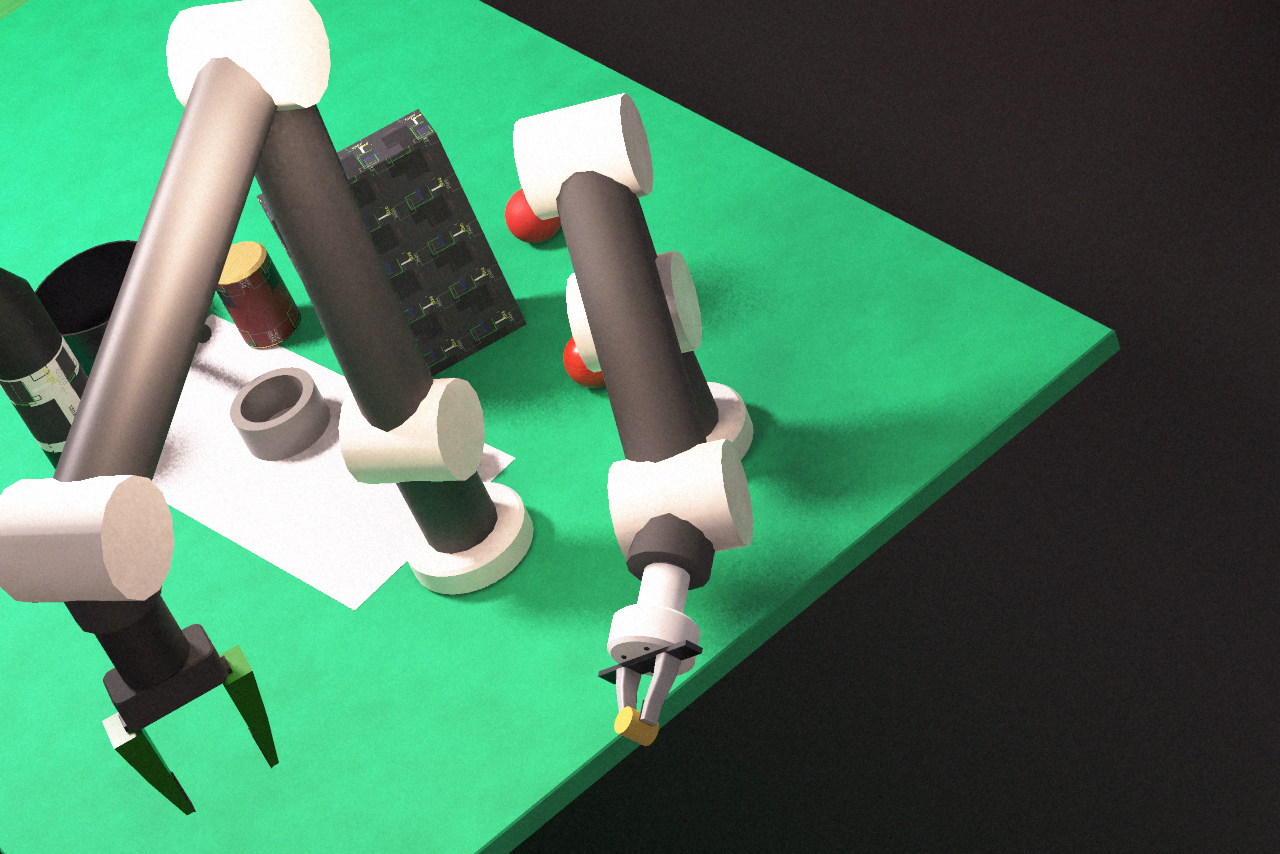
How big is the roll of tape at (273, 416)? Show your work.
True size ≈ 9.8 cm
Opposite edges: (241, 435), (319, 392)
Size in pixels = √((319 − 241)² + (435 − 392)²) = 89 px
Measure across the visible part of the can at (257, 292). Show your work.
True size ≈ 7.3 cm
Opposite edges: (227, 309), (282, 279)
Size in pixels = √((282 − 227)² + (309 − 279)²) = 63 px
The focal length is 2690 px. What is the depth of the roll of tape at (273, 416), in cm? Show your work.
Depth = focal length × true size / size in pixels = 2690 × 9.8 / 89 = 296.2 cm
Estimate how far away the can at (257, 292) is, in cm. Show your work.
Depth = focal length × true size / size in pixels = 2690 × 7.3 / 63 = 311.7 cm
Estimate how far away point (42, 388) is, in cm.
303.0
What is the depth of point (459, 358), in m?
3.03
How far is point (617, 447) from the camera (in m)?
2.84
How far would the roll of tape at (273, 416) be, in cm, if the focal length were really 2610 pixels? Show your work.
Depth = focal length × true size / size in pixels = 2610 × 9.8 / 89 = 287.4 cm
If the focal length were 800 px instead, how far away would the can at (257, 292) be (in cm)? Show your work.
Depth = focal length × true size / size in pixels = 800 × 7.3 / 63 = 92.7 cm
